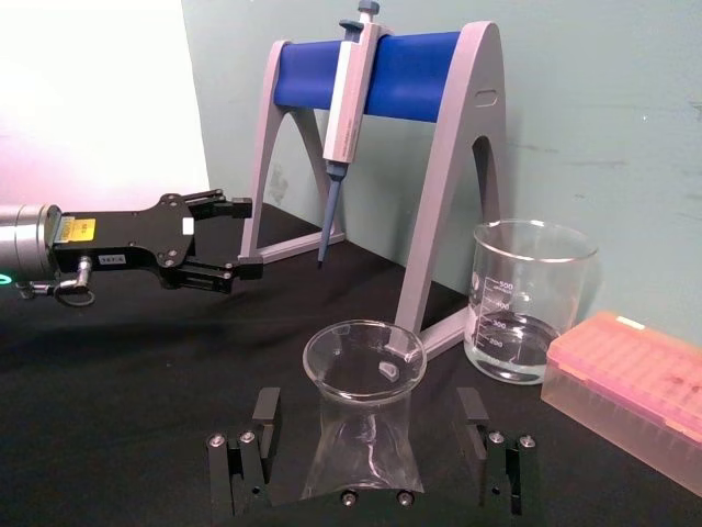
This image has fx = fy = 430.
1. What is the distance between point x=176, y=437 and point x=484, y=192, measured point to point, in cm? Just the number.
32.4
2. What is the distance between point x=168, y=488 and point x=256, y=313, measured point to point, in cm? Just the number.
21.3
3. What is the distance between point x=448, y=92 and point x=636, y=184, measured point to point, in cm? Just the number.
16.7
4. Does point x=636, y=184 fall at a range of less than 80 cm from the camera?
yes
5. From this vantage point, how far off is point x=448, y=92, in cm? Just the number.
32.1
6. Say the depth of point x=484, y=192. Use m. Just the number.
0.392
